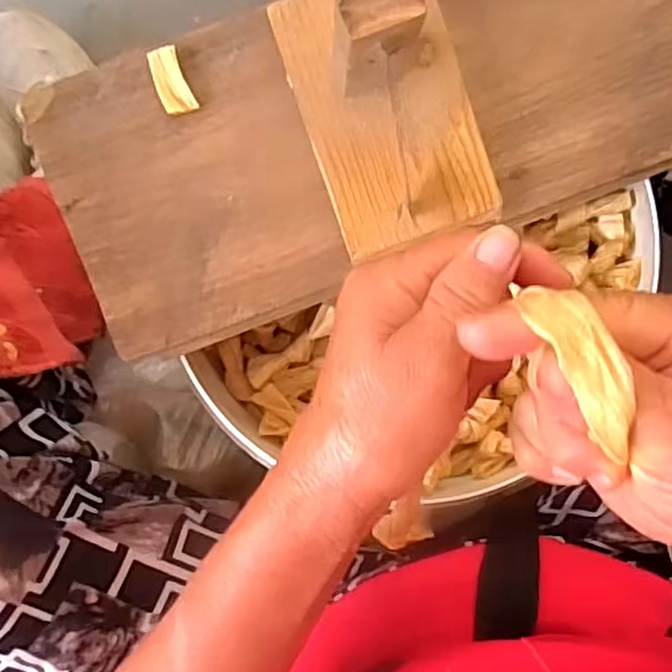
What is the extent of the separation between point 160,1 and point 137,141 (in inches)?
16.35

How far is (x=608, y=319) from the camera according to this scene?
7.99 inches

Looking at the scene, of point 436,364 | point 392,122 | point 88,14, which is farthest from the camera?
point 88,14

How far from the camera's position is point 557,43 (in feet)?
1.305

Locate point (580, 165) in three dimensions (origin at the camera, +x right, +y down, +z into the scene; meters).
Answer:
(0.142, -0.098, 0.396)

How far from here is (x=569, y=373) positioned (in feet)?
0.634

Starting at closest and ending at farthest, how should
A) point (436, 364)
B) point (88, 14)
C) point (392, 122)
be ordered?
point (436, 364)
point (392, 122)
point (88, 14)

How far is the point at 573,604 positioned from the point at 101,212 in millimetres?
339

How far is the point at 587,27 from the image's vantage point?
396 millimetres

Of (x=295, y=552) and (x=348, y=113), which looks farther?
(x=348, y=113)

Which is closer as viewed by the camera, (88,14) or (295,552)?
(295,552)

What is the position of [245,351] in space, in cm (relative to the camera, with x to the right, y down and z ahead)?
(-5.9, 1.2, 47.1)

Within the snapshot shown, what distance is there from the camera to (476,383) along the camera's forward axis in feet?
0.830

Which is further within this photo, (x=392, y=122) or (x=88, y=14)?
(x=88, y=14)

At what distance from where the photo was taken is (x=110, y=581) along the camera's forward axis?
404 mm

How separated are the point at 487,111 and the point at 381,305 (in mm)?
213

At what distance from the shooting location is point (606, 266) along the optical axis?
435 mm

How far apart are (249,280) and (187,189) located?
0.061 meters

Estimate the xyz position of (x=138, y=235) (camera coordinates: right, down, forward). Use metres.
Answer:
(-0.110, -0.055, 0.412)

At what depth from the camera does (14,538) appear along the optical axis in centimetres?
38.5

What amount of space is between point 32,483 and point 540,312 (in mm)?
321

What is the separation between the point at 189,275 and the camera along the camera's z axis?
40.8 cm

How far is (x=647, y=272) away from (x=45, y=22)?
605 millimetres
